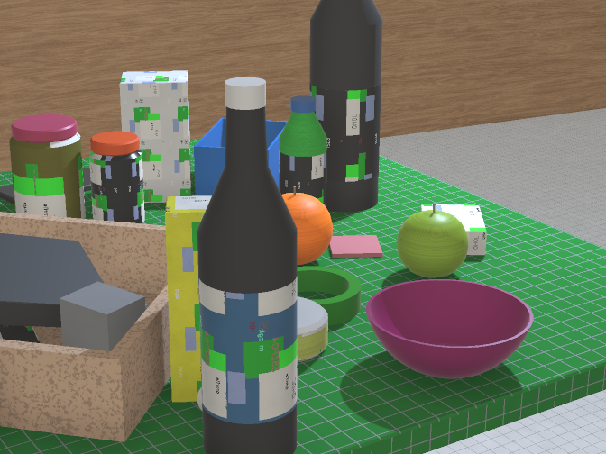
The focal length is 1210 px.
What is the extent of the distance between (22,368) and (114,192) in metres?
0.460

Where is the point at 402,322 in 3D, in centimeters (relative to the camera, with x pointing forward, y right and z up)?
(115.4, 9.5, -9.1)

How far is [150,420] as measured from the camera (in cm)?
101.6

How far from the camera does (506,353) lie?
106.1 cm

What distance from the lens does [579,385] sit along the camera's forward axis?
1.111 m

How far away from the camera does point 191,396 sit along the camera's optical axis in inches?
41.11

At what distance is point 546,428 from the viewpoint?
106.61 inches

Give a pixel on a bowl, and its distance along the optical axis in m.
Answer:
(448,325), 1.164 m

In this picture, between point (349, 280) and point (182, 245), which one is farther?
point (349, 280)

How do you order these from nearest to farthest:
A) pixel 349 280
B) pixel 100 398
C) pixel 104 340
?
pixel 100 398 → pixel 104 340 → pixel 349 280

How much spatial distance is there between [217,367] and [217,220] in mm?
118

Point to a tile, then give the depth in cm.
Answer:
(355, 246), 138.4 cm

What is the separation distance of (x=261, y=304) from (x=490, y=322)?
0.327 metres

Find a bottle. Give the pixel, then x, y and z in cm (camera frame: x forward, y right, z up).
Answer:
[248, 293], at (89.3, -4.0, -4.9)

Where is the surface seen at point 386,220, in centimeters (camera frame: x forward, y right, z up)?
(148.0, 10.2, 0.8)

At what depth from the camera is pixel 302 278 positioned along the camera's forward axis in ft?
4.159

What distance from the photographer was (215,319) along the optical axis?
0.910 m

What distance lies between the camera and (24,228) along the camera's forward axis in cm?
126.7

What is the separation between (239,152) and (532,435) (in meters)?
1.950
